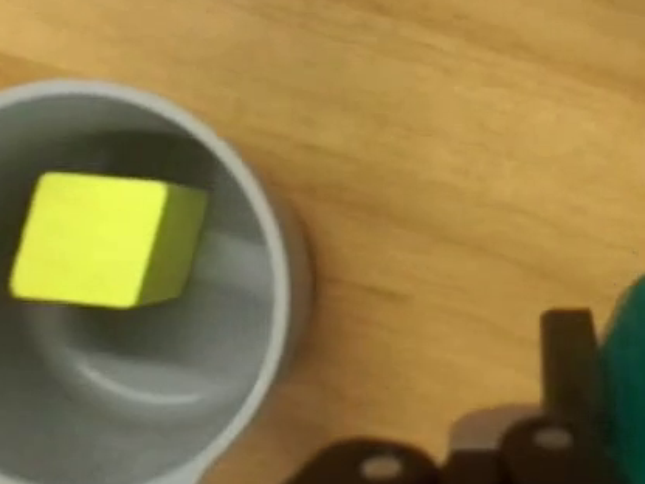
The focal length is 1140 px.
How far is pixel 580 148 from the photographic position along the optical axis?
27.9cm

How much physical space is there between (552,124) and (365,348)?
0.07 meters

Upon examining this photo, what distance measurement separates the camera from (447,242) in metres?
0.28

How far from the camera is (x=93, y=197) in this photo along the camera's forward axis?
0.26 meters

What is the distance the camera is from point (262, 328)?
0.29 m

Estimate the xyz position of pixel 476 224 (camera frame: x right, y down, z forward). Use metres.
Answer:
(0.039, -0.005, 0.284)

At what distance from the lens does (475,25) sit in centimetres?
28.3

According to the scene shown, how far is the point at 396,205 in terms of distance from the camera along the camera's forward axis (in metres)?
0.29

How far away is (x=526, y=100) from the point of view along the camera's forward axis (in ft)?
0.92

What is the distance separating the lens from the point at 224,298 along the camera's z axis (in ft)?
0.96

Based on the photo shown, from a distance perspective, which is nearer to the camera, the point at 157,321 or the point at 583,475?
the point at 583,475

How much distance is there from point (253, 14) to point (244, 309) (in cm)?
7.4

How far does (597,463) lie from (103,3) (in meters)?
0.22

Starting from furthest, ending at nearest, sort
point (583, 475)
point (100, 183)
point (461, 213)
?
point (461, 213) > point (100, 183) > point (583, 475)

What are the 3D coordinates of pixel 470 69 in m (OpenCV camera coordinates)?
(0.037, -0.043, 0.283)

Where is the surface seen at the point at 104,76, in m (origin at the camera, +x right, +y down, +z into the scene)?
(-0.053, -0.042, 0.300)

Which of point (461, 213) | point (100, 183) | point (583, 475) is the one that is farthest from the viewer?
point (461, 213)

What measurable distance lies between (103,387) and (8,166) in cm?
6.2

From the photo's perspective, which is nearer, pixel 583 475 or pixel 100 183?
pixel 583 475

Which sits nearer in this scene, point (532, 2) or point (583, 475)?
point (583, 475)

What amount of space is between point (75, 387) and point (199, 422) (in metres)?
0.03

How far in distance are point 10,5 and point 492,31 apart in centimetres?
12.1

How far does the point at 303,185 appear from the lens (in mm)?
292
